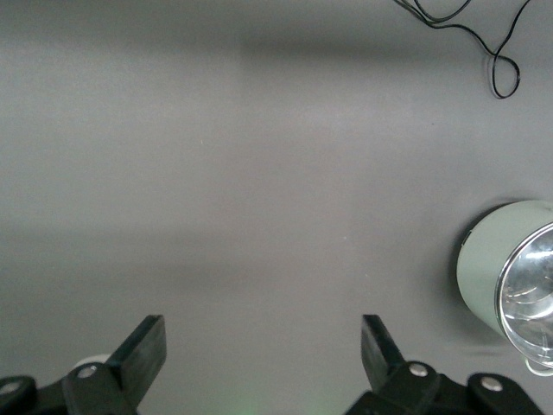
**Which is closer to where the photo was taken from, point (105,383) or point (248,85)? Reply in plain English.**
It's point (105,383).

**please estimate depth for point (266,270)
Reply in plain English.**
Point (266,270) sits about 63.5 cm away.

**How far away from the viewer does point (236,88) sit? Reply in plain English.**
It's roughly 57.2 cm from the lens.

